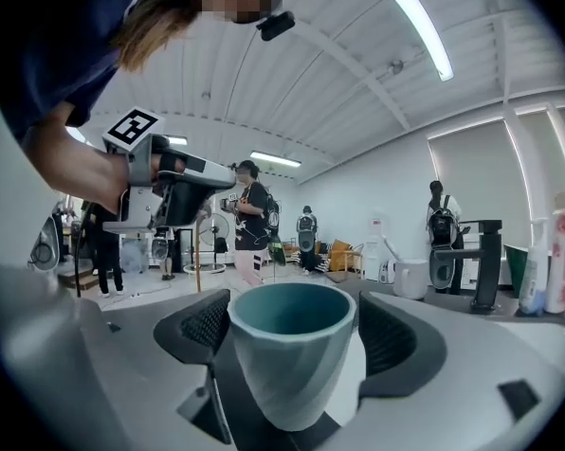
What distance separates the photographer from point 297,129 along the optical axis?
246.7cm

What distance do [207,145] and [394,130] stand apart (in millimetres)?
4119

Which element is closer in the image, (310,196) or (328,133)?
(328,133)

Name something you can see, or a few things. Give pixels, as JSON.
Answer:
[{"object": "white mug", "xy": [412, 279]}, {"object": "black faucet", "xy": [482, 262]}, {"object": "teal-grey ribbed cup", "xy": [290, 356]}]

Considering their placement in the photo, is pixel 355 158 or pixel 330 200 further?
pixel 330 200

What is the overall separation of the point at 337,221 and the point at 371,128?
97.73 inches

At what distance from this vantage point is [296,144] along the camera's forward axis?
2926 mm

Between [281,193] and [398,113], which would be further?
[281,193]

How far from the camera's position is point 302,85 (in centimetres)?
153.5

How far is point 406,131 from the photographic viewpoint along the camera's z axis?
1996mm

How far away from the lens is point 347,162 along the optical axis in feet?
11.733

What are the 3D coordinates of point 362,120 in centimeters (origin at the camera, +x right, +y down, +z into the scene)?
(150.3, -197.4, 208.9)

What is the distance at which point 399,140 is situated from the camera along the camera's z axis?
89.42 inches

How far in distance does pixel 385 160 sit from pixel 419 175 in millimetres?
863

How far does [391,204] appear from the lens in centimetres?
258.4

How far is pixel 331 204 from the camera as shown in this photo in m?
4.127

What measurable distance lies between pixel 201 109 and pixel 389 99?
3.133m

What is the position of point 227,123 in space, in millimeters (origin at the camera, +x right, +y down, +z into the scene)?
(-1036, -1885, 2232)
